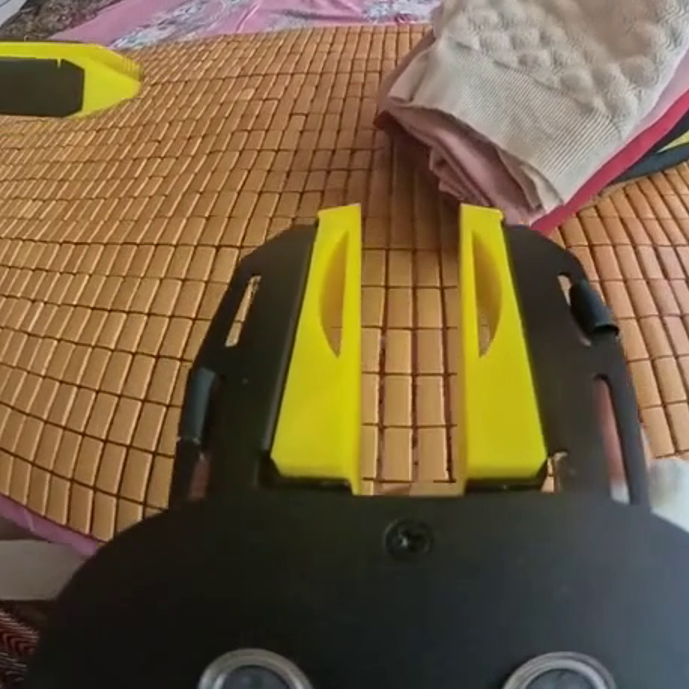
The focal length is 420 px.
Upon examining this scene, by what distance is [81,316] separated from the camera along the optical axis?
0.367 metres

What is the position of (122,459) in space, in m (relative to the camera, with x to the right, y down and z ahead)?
(-0.165, 0.094, 0.303)

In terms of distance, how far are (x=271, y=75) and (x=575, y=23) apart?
0.465 metres

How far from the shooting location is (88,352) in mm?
347

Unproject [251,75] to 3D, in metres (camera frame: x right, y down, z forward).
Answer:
(-0.156, -0.391, 0.546)

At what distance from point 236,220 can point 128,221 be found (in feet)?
0.433

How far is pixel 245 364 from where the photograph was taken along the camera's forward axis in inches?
3.22

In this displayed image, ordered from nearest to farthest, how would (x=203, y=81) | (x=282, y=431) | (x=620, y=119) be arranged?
(x=282, y=431)
(x=620, y=119)
(x=203, y=81)

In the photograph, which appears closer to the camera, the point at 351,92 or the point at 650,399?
the point at 650,399

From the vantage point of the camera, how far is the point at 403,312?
325 mm

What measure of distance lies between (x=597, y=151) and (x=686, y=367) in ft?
0.591

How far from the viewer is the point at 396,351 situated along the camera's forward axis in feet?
1.022

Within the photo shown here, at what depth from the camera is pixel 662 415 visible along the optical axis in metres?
0.247

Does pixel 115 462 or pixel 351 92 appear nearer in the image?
pixel 115 462

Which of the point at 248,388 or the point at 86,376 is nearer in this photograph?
the point at 248,388

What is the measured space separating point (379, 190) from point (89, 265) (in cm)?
30.7

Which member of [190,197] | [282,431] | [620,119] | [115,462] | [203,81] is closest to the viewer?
[282,431]

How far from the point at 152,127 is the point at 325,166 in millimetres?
292

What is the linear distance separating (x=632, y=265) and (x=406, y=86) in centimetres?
25.2

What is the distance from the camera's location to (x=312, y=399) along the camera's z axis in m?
0.076

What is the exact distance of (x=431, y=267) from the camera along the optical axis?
34.1 centimetres

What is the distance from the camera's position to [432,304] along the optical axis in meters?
0.325

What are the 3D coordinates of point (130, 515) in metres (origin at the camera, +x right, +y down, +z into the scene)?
(-0.152, 0.129, 0.283)
